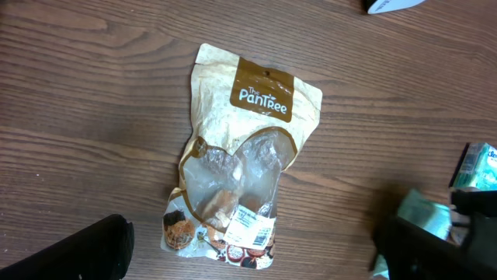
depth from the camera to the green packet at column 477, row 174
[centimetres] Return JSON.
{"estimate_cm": 34.3}
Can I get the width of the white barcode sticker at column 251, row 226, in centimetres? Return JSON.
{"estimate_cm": 4.5}
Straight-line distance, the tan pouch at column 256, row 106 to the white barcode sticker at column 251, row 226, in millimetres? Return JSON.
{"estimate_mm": 126}
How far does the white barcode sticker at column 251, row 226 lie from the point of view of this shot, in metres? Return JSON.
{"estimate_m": 0.266}
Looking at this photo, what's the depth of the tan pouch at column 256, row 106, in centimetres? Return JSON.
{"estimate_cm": 26.1}
